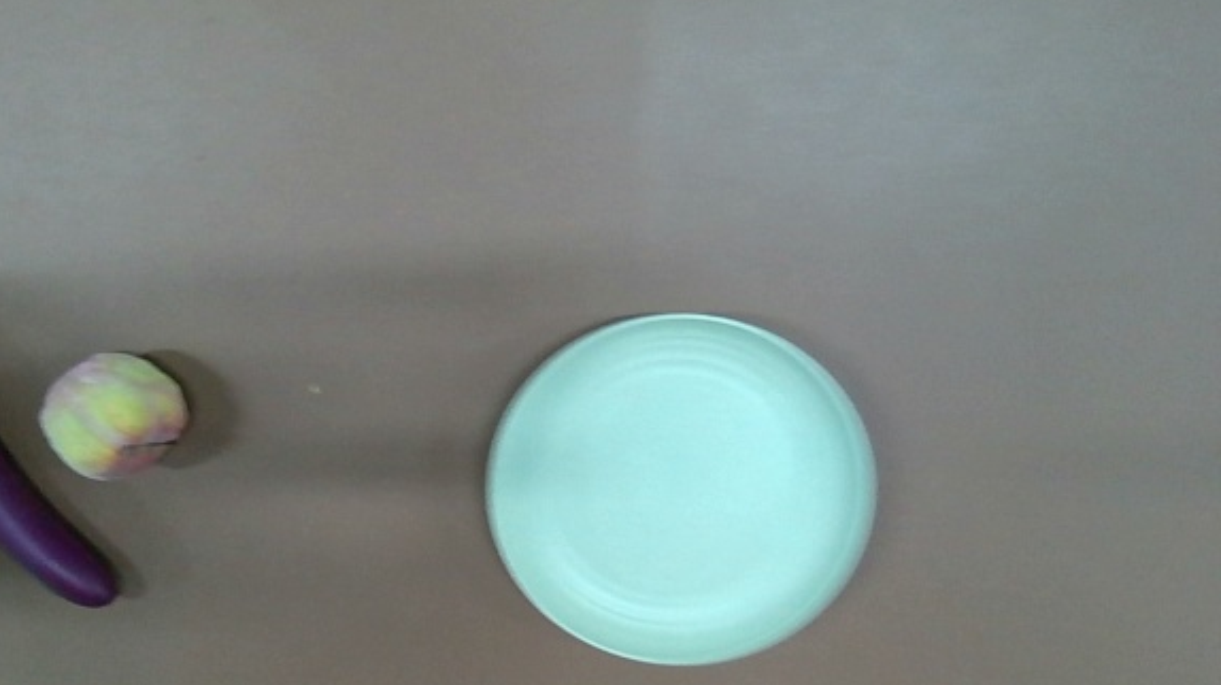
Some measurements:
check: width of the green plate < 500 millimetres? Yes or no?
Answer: yes
